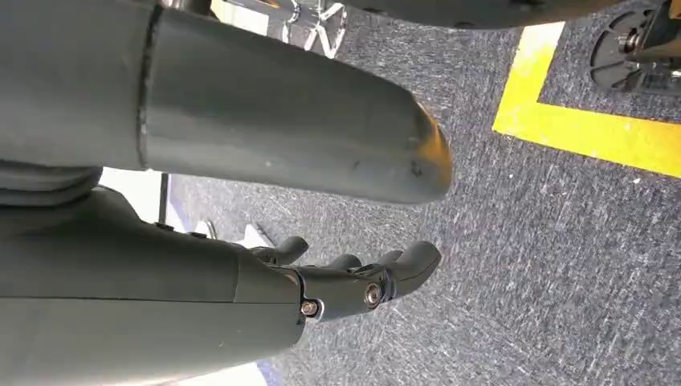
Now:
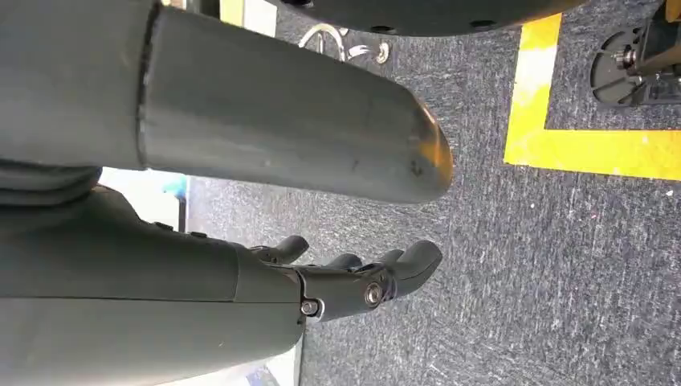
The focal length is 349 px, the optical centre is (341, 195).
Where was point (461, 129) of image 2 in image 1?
[456, 90]
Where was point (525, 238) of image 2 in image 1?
[498, 205]
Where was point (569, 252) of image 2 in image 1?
[536, 224]
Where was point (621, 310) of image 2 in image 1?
[570, 280]
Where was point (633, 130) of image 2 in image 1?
[619, 116]
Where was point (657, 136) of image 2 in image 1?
[639, 124]
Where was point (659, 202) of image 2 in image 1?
[625, 188]
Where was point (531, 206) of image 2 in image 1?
[509, 176]
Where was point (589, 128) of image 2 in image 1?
[579, 107]
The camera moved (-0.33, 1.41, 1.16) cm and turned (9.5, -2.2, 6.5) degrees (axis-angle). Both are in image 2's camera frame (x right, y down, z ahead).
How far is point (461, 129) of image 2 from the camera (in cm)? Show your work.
Match in image 1: (456, 90)
Lens distortion: small
Corrected for the turn = (456, 90) rotated by (-9.5, 2.2, -6.5) degrees = (457, 137)
Shift in y = 137 − 129 = 8 px, too small to triangulate
Depth by eye ≈ 74.4 cm
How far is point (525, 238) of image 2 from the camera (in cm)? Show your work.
Match in image 1: (498, 205)
Lens distortion: small
Corrected for the turn = (498, 205) rotated by (-9.5, 2.2, -6.5) degrees = (520, 245)
Shift in y = 245 − 238 = 7 px, too small to triangulate
Depth by eye ≈ 63.0 cm
